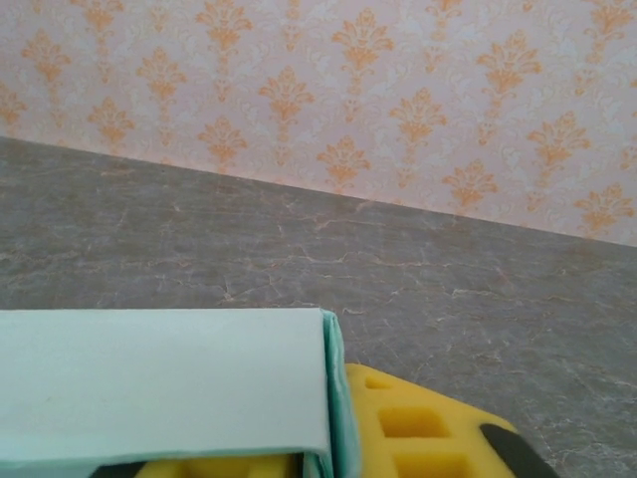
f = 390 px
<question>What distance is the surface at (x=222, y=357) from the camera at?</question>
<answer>About 7.0 centimetres</answer>
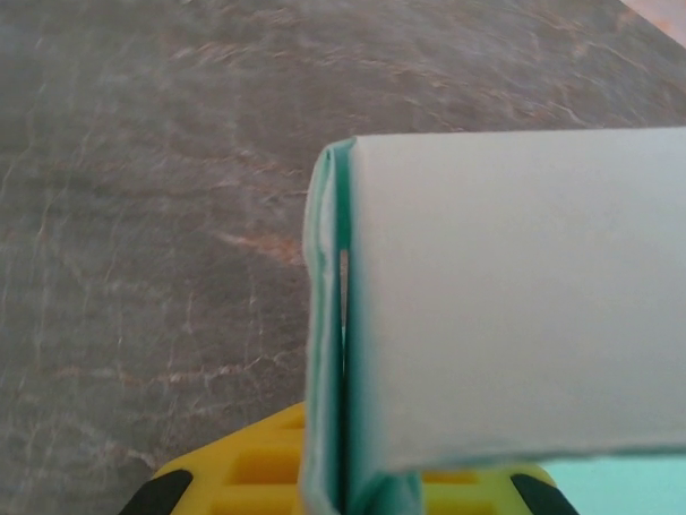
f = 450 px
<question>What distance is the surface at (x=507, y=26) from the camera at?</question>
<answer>About 27.7 centimetres</answer>
